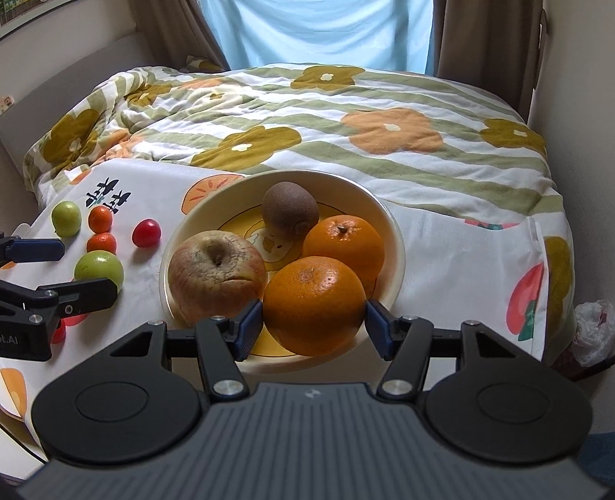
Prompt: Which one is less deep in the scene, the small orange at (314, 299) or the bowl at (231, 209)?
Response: The small orange.

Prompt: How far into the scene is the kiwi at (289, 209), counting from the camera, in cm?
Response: Approximately 24.4 centimeters.

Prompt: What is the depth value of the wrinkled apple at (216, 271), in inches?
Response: Approximately 6.8 inches.

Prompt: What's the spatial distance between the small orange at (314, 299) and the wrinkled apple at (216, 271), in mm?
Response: Approximately 80 millimeters.

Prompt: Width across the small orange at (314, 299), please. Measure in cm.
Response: Approximately 4.8 centimeters.

